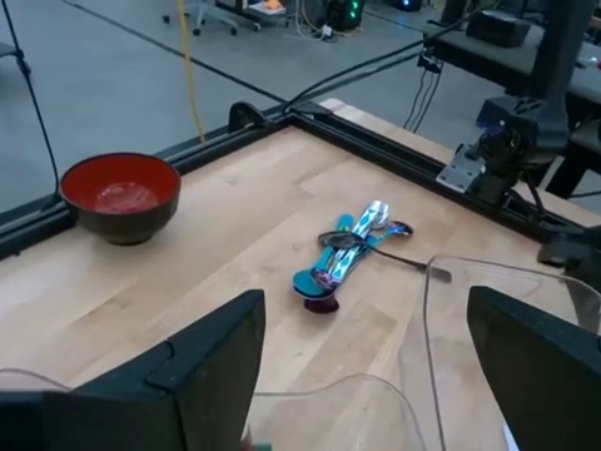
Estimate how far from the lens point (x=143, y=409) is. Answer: 5.2 cm
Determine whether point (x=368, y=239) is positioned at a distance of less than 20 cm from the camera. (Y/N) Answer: N
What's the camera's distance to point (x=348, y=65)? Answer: 363.4 cm
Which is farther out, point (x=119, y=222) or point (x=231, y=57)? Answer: Point (x=231, y=57)
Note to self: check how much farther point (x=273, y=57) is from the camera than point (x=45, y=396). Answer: 344.2 cm
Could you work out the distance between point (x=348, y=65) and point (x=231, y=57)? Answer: 104.1 cm
